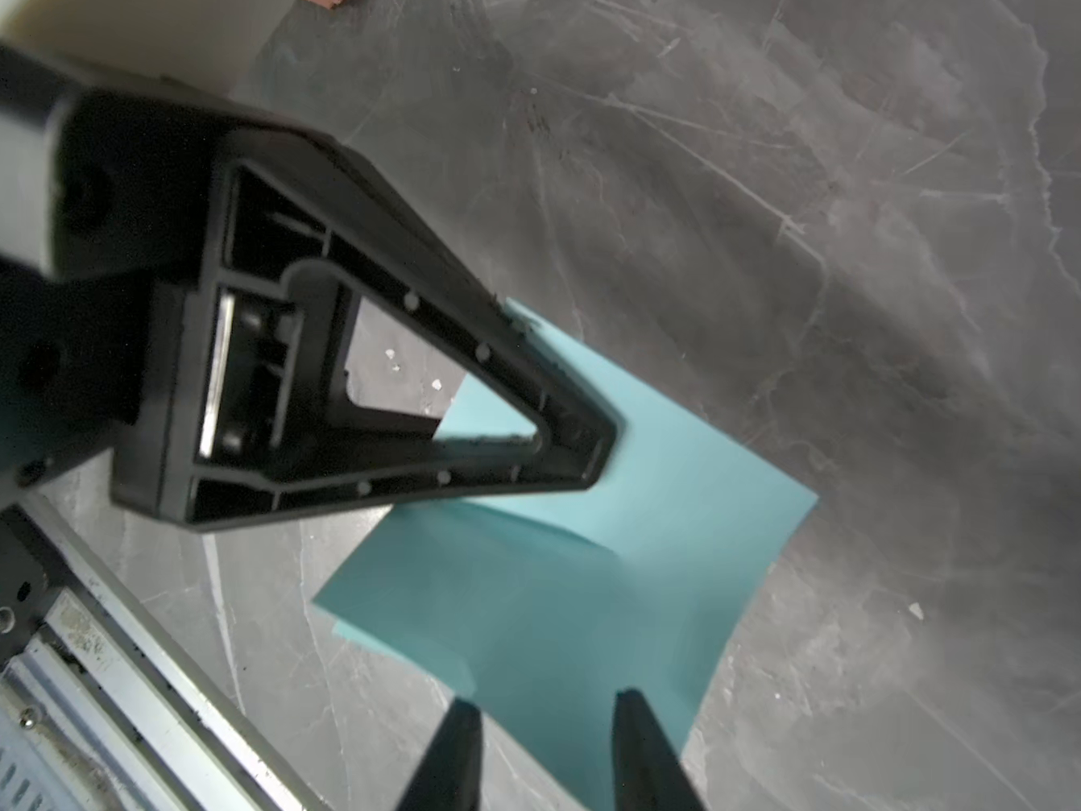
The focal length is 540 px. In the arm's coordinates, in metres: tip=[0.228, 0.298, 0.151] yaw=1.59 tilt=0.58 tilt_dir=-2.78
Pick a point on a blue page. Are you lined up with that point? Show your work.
Blue page: at (552, 602)
Going straight down, the gripper lands at: (535, 714)
Offset right in the image ~ 0.000 m
Offset up in the image ~ 0.015 m
Image right, in the arm's axes = (cos(yaw), sin(yaw)) = (cos(1.59), sin(1.59)) = (-0.019, 1.000)
Image up, in the arm's axes = (-sin(yaw), cos(yaw)) = (-1.000, -0.019)
Move = offset right * image right + offset up * image up = 0.000 * (-0.019, 1.000) + 0.015 * (-1.000, -0.019) = (-0.015, 0.000) m
Goal = tip + move = (0.228, 0.298) + (-0.015, 0.000) = (0.213, 0.298) m
Distance to move = sqrt((-0.015)**2 + 0.000**2) = 0.015 m
Lined up (within 0.02 m)? 0.015 < 0.02, so yes
